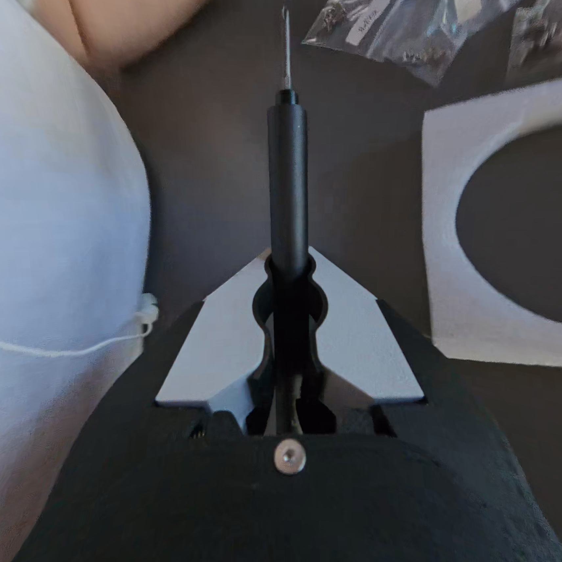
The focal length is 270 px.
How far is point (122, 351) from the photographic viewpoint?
173 millimetres

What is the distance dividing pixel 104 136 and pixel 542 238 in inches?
9.95

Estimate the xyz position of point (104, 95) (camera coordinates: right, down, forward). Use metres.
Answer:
(-0.132, -0.140, 0.201)

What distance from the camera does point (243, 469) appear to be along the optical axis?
5.0cm

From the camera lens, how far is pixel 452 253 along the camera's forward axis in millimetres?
113

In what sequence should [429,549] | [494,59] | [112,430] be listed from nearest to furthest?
[429,549] → [112,430] → [494,59]

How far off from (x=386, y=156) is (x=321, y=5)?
12.7 centimetres

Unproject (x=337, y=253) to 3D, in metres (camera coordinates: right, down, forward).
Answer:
(0.032, -0.016, 0.146)

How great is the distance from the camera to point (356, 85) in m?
0.155

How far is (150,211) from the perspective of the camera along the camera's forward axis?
0.215 m

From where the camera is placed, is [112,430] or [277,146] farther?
[277,146]

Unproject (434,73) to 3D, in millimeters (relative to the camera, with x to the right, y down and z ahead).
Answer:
(84, -114, 136)

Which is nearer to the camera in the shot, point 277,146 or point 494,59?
point 277,146

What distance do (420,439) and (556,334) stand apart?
84 mm

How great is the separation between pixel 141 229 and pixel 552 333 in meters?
0.227

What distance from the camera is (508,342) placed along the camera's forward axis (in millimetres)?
100

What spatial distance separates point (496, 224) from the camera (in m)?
0.116

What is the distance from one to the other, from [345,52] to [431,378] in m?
0.193

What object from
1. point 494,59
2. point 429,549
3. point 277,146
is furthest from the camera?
point 494,59

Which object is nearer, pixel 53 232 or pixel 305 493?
pixel 305 493

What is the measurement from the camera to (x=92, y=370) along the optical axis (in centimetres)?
15.8

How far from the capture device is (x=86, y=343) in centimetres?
15.5

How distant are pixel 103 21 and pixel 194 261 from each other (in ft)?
0.719
